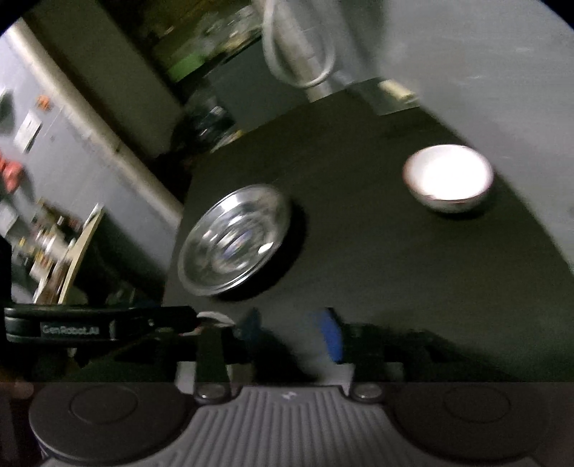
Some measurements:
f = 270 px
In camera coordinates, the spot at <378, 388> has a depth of 2 in.
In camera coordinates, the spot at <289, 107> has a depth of 44 in.
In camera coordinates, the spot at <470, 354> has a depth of 6 in.
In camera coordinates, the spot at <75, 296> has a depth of 31 in.
